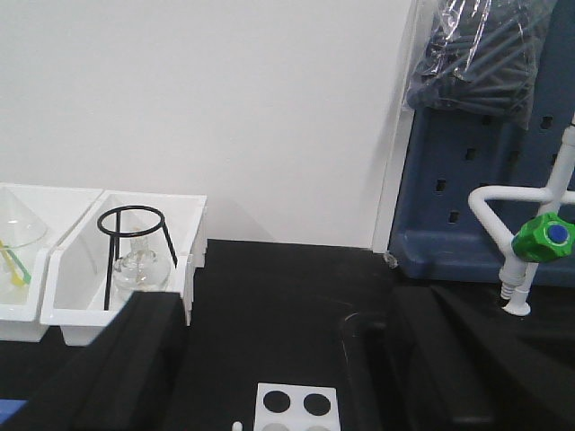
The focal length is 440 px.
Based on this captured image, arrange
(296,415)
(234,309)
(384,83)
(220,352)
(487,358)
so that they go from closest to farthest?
(487,358)
(296,415)
(220,352)
(234,309)
(384,83)

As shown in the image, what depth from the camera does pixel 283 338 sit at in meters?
0.579

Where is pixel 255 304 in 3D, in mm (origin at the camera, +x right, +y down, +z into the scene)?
(-46, 143, 636)

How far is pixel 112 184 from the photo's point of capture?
2.442 feet

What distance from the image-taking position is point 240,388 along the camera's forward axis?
0.505 m

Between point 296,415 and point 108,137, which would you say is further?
point 108,137

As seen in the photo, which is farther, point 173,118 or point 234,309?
point 173,118

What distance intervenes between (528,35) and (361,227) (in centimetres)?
37.5

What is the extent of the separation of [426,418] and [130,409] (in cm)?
5.2

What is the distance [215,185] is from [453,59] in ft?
1.323

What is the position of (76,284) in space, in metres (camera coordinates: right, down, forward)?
(-0.261, 0.099, 0.560)

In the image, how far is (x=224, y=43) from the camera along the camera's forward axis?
0.648 metres

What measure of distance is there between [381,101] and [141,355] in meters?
0.651

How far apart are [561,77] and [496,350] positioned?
69.0cm

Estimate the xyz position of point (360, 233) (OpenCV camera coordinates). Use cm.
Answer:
(12.8, 5.1, 78.7)

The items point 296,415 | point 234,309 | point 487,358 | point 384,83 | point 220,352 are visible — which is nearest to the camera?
point 487,358

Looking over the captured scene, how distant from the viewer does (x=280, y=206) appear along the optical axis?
764mm

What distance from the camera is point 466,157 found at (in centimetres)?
69.5

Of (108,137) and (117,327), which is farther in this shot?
(108,137)

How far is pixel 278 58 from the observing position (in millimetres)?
658

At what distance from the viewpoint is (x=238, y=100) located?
0.684m

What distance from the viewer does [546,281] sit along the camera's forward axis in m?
0.701

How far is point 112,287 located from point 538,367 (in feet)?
1.836
